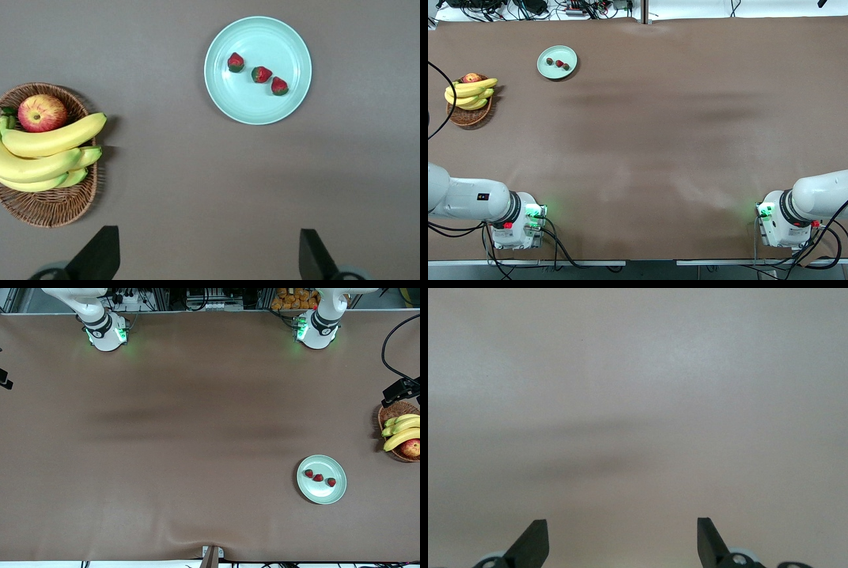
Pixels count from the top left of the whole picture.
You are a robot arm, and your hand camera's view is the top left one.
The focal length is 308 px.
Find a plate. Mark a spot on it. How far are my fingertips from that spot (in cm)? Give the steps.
Where the fingertips would meet: at (210, 245), depth ≈ 16.4 cm
Plate: at (250, 103), depth ≈ 59.1 cm
Forward = object depth - fingertip depth = 59.1 - 16.4 = 42.7 cm
Right of the fingertips ≈ 5.0 cm
Down from the fingertips ≈ -11.4 cm
Total distance = √(forward² + right² + down²) = √(42.7² + 5.0² + (-11.4)²) = 44.5 cm
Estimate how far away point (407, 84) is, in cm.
59.2
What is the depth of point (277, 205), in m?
0.618
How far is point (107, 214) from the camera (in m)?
0.620
